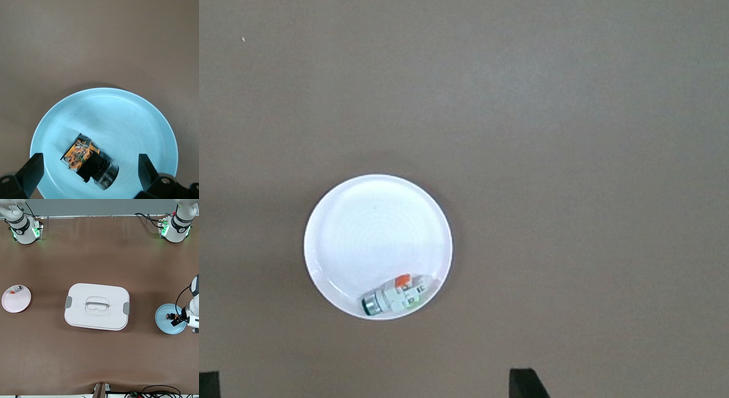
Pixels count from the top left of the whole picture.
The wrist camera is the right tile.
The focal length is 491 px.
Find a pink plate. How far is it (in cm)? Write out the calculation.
Position in the image: (376, 227)
Endpoints: (345, 181), (411, 313)
Size in the image = √((411 − 345)² + (313 − 181)²) = 148 px
Physical size ≈ 18.1 cm
Depth = focal length × physical size ÷ size in the image = 491 × 18.1 ÷ 148 = 60.0 cm
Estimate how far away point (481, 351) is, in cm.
63.8
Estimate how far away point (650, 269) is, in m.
0.61
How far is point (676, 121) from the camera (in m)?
0.59
